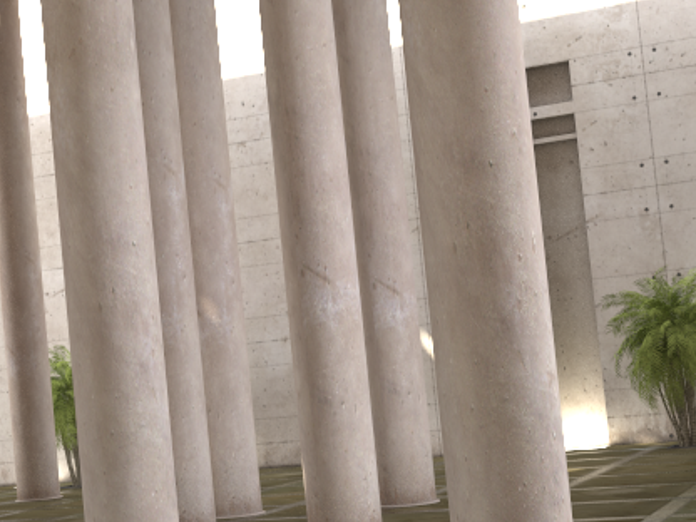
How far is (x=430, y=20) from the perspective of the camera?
32.5ft

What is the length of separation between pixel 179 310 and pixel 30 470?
1006 centimetres

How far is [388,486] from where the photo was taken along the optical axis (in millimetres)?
19057

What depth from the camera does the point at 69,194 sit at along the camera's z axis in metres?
12.4

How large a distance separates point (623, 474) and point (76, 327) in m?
11.0

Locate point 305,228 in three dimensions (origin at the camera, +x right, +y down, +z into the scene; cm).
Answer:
(-46, -35, 1585)

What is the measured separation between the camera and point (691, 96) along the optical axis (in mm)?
28082

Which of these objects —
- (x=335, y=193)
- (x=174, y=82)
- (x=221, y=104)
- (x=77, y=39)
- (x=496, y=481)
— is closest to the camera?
(x=496, y=481)

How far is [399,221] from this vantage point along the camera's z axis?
763 inches

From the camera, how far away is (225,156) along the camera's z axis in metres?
20.1

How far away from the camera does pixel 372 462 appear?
15845mm

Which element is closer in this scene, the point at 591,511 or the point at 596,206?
the point at 591,511

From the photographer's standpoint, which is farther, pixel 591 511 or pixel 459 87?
pixel 591 511

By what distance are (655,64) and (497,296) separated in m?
19.6

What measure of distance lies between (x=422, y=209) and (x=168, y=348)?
8.48 metres

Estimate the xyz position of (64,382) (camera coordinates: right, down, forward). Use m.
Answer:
(-5.82, 2.49, 30.03)

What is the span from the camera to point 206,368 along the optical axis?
19669mm

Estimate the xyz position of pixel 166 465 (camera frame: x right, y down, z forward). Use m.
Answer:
(-1.53, 1.73, 12.38)

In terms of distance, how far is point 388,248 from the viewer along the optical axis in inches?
758

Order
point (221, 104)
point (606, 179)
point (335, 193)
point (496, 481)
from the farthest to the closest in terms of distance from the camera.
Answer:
point (606, 179) > point (221, 104) > point (335, 193) > point (496, 481)

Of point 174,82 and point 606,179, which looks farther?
point 606,179

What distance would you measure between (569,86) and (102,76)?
17872mm

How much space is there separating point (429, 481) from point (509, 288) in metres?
9.82
